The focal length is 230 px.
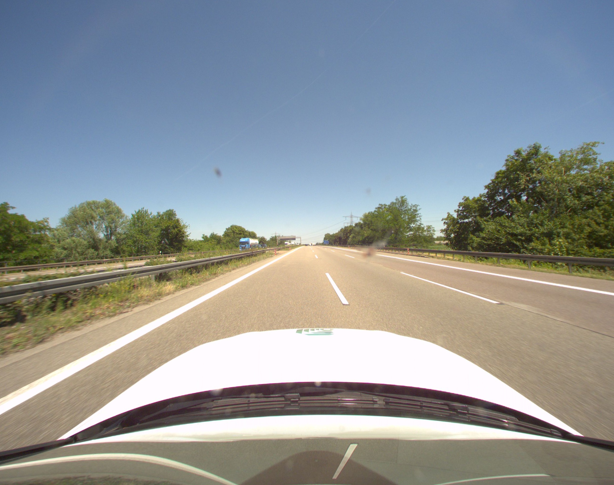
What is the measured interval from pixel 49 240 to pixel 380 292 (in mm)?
35285

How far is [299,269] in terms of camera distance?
13.2 metres

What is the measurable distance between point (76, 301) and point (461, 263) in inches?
734

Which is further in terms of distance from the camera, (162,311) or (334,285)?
(334,285)

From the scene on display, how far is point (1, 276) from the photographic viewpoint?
4.66 m

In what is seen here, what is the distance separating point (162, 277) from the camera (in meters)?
9.15

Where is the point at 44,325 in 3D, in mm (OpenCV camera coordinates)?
(-4765, 1493, 4347)

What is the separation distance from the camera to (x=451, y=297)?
20.5 feet

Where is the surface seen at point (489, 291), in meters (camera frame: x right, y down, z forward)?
(5.36, 1.43, 6.72)

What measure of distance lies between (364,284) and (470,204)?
29.0 meters

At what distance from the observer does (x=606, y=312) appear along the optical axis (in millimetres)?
4739

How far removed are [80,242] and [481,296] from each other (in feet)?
169

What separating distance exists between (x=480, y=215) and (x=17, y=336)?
34.8 meters

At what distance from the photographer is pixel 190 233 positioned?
176ft

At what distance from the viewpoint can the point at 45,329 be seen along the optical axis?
397cm

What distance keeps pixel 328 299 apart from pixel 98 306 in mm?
5352

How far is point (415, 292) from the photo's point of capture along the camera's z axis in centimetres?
687

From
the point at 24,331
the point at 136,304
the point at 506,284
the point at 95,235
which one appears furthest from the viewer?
the point at 95,235

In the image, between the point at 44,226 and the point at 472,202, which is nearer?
the point at 44,226

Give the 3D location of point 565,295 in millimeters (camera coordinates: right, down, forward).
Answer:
(7065, 1443, 6198)

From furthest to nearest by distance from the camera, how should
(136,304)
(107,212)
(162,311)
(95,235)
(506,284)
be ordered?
1. (107,212)
2. (95,235)
3. (506,284)
4. (136,304)
5. (162,311)

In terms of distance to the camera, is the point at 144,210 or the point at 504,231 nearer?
the point at 504,231

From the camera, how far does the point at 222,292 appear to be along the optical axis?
747 centimetres
